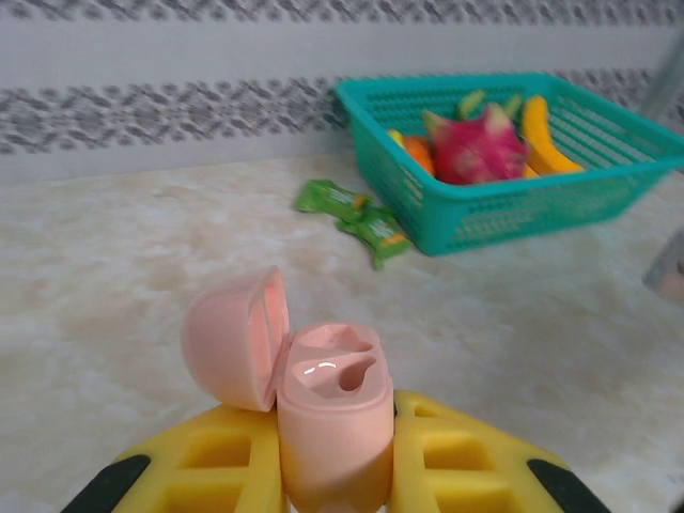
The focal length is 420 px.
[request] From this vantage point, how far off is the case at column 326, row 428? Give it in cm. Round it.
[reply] 6 centimetres.
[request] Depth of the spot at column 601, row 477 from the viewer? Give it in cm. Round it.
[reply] 28 centimetres.
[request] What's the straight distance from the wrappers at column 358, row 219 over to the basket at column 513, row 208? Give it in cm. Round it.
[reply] 16 centimetres.
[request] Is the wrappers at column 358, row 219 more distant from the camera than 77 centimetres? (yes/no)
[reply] No.
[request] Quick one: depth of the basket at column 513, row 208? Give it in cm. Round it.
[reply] 40 centimetres.
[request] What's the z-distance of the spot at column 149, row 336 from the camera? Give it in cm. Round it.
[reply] 34 centimetres.
